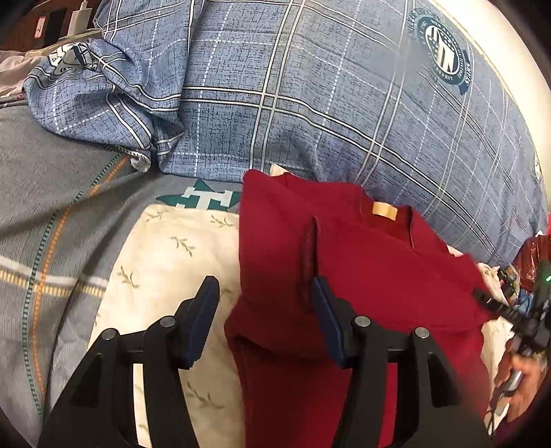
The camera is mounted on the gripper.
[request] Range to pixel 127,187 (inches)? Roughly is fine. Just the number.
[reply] 8
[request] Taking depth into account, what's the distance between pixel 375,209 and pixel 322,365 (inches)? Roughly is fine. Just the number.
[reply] 9
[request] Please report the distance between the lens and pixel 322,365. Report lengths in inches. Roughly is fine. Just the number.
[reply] 4
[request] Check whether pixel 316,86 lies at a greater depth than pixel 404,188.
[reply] Nope.
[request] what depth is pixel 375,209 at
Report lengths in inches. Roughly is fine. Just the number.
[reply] 11
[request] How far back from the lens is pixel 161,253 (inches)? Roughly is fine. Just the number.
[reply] 6
